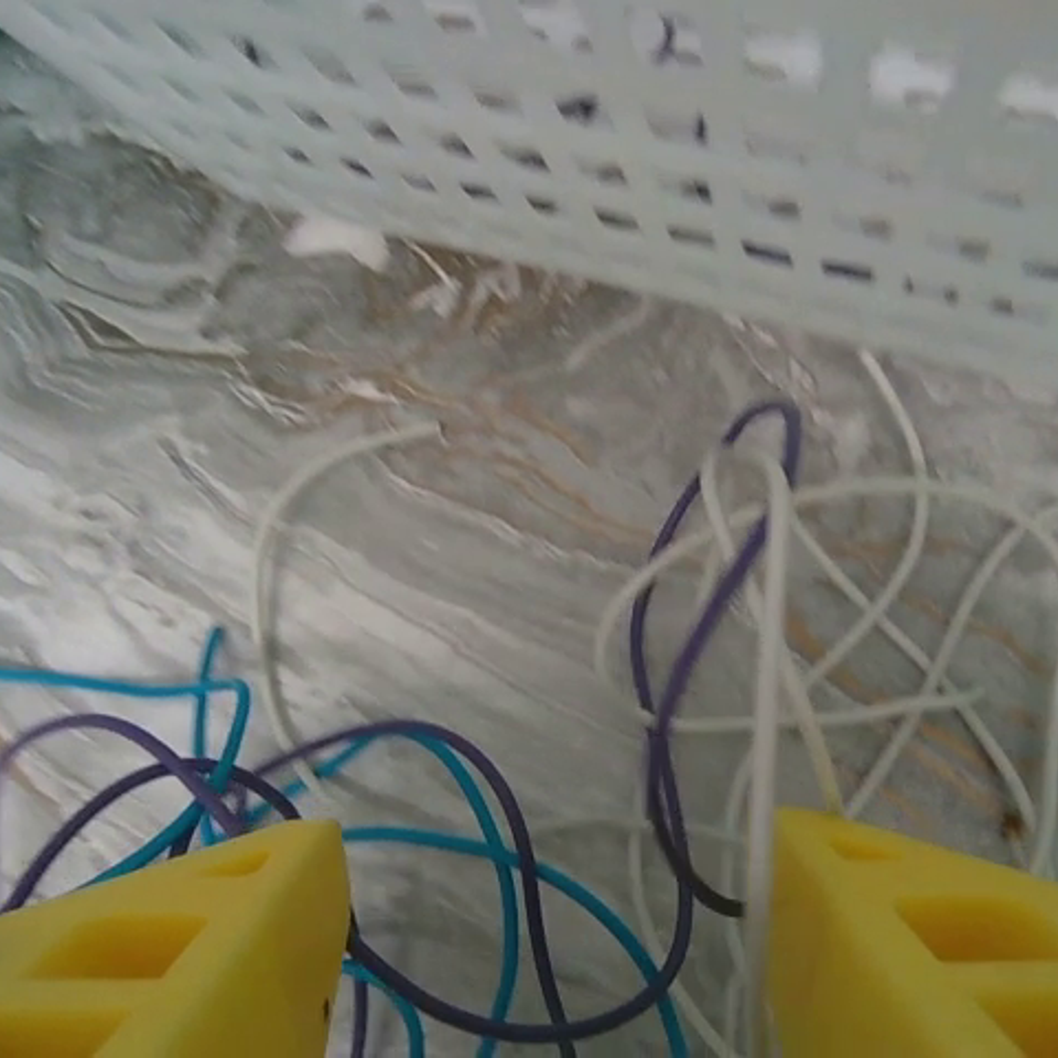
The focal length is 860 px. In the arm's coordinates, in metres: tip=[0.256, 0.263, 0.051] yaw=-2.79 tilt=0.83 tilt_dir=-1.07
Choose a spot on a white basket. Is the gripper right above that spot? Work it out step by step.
White basket: pixel (992, 186)
Where the gripper would land: (587, 859)
Offset right in the image ~ 0.049 m
Offset up in the image ~ 0.057 m
Image right, in the arm's axes = (cos(yaw), sin(yaw)) = (cos(-2.79), sin(-2.79)) = (-0.939, -0.344)
Image up, in the arm's axes = (-sin(yaw), cos(yaw)) = (0.344, -0.939)
Move = offset right * image right + offset up * image up = 0.049 * (-0.939, -0.344) + 0.057 * (0.344, -0.939) = (-0.026, -0.070) m
Target = tip + move = (0.256, 0.263) + (-0.026, -0.070) = (0.230, 0.193) m
Length of the move = sqrt((-0.026)**2 + (-0.070)**2) = 0.075 m
Lined up (within 0.02 m)? 0.075 >= 0.02, so no
